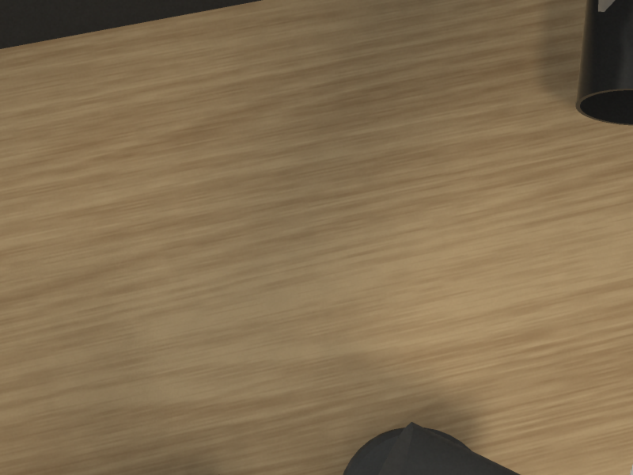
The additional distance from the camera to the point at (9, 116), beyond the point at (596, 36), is 9.8cm.
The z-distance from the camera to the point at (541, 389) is 63.9cm.
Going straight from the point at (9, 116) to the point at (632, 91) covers 49.0cm.
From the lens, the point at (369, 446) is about 59.3cm away.
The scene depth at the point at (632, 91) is 62.4cm.
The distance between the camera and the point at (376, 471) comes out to 58.6cm.
